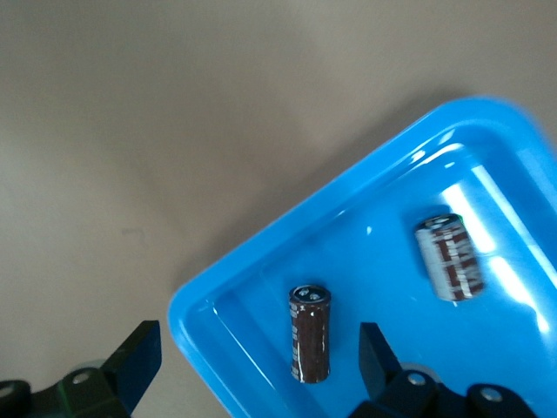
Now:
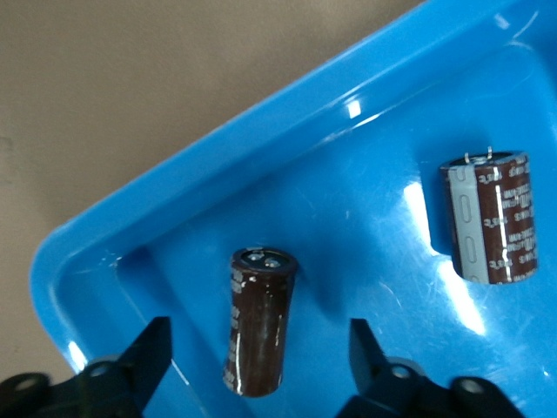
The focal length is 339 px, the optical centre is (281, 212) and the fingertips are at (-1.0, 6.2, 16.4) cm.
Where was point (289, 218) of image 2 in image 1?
[323, 263]
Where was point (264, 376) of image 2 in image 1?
[317, 369]
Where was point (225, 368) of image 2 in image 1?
[292, 366]
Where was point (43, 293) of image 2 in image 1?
[177, 326]
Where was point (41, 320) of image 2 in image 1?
[177, 343]
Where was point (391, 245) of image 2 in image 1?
[392, 277]
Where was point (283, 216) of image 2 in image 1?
[319, 262]
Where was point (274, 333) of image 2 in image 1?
[320, 341]
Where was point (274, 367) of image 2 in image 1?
[324, 363]
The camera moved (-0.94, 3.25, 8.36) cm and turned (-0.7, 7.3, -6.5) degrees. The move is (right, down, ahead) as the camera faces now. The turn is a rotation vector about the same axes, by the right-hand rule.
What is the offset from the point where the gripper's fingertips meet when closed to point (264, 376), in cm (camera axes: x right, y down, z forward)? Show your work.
Same point in image 1: (317, 369)
Lens distortion: small
Without the rotation = (317, 369) rotated by (0.7, -7.3, 6.5) degrees = (256, 364)
Shift in y = 364 - 376 = -12 px
Pixels from centre = 364 - 212 = 152 px
Depth = (focal length * move down - pixels from centre * move ahead) / shift = (339 * 3.25 - 152 * 8.36) / (-12) = (1101.75 - 1270.72) / (-12) = -168.97 / (-12) = 14.1 cm
Right of the camera = (x - centre x) * depth / focal length = (264 - 281) * 14.1 / 339 = -0.7 cm
Down from the camera = (y - centre y) * depth / focal length = (376 - 212) * 14.1 / 339 = 6.8 cm
From the fingertips = (right, down, depth) - fingertips = (-0.7, 6.8, 14.1) - (-1.0, 6.2, 16.4) = (0.3, 0.6, -2.3) cm
Would the fingertips close on that exact spot? yes
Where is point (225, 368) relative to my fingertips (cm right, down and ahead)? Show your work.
Same point in image 1: (292, 366)
Lens distortion: small
Without the rotation = (292, 366) rotated by (0.7, -7.3, 6.5) degrees = (231, 360)
Shift in y = 360 - 368 = -8 px, too small to triangulate
Depth by eye ~ 15.1 cm
Right of the camera = (x - centre x) * depth / focal length = (225 - 281) * 15.1 / 339 = -2.5 cm
Down from the camera = (y - centre y) * depth / focal length = (368 - 212) * 15.1 / 339 = 6.9 cm
From the fingertips = (right, down, depth) - fingertips = (-2.5, 6.9, 15.1) - (-1.0, 6.2, 16.4) = (-1.5, 0.7, -1.3) cm
Would the fingertips close on that exact spot? yes
